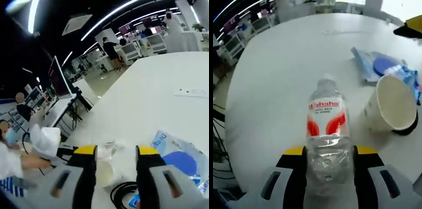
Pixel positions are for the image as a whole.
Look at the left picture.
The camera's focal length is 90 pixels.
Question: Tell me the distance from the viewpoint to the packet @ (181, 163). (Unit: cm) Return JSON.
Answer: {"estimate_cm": 11.3}

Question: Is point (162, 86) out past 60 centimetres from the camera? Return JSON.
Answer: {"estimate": false}

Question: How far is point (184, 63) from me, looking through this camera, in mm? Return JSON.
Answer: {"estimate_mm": 357}

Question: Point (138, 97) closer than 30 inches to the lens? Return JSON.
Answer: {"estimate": true}

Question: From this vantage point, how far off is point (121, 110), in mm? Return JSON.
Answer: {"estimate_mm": 404}

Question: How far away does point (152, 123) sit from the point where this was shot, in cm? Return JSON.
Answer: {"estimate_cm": 26.2}

